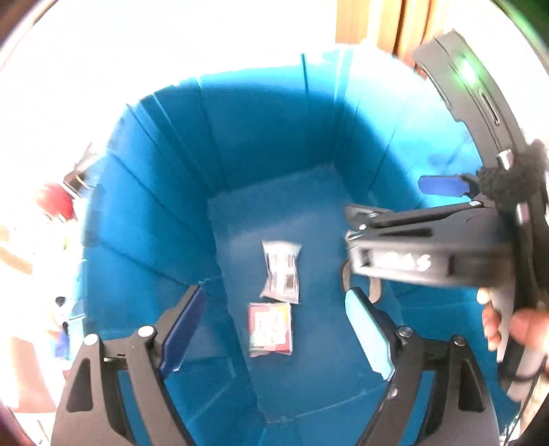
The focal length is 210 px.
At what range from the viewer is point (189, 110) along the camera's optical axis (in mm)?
286

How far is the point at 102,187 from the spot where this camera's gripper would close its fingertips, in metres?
0.204

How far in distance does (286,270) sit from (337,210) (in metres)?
0.168

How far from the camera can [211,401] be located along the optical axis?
0.636ft

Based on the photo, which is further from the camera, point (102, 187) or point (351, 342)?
point (351, 342)

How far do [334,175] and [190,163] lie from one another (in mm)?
322

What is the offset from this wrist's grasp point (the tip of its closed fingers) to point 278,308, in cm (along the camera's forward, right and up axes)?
(21.2, 0.7, -9.6)

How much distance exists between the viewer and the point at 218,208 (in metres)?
0.466

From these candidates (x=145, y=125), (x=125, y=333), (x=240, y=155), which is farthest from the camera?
(x=240, y=155)

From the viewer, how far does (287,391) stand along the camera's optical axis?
11.93 inches

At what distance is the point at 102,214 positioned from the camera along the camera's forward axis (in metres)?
0.159

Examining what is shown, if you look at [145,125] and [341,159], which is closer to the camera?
[145,125]

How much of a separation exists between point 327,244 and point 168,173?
1.075 feet

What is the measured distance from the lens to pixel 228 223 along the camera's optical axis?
0.448m

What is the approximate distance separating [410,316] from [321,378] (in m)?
0.200

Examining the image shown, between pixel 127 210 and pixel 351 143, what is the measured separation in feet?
1.304

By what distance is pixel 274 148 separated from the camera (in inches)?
16.28

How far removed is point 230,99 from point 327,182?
28.1cm

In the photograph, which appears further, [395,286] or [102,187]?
[395,286]

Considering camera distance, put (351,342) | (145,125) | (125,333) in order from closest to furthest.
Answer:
1. (125,333)
2. (145,125)
3. (351,342)

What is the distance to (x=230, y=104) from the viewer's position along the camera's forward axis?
11.89 inches

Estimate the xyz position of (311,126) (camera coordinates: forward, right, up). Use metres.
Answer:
(0.383, 0.073, 0.211)

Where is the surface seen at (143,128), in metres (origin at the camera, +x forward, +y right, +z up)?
(0.263, -0.212, 0.166)

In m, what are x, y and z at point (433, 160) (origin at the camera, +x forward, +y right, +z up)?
(0.195, 0.197, 0.087)

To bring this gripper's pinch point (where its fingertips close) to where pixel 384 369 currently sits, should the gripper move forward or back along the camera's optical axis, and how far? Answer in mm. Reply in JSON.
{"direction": "back", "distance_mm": 68}

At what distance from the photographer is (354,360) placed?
0.313m

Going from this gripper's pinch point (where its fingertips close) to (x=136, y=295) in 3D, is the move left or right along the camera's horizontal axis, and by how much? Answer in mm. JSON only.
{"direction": "left", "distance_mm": 140}
